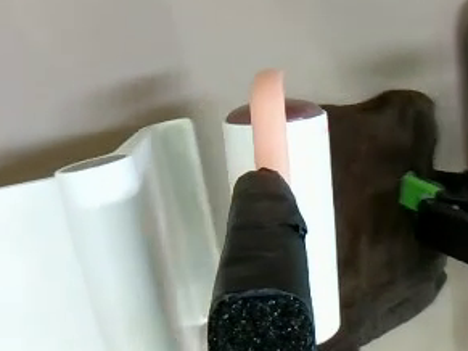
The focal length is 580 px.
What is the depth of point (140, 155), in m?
0.188
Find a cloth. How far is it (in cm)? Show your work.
Position in the image: (383, 136)
Endpoints: (381, 334), (384, 93)
Size in the image = √((384 - 381)² + (334 - 93)²) = 241 px
True size ≈ 16.8 cm
Depth = focal length × true size / size in the image = 580 × 16.8 / 241 = 40.4 cm
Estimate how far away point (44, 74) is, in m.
0.246
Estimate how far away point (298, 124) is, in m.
0.190
